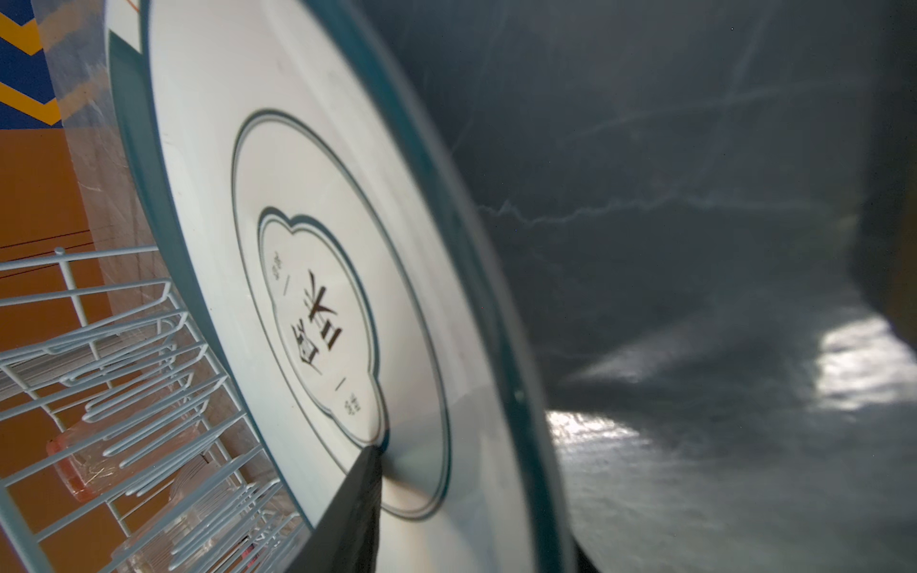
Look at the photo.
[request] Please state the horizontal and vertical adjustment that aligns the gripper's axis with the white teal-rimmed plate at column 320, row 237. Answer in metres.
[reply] It's 0.03 m left and 0.06 m up in the gripper's frame.
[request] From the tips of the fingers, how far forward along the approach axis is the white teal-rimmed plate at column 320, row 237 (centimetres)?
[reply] I'd say 2 cm.
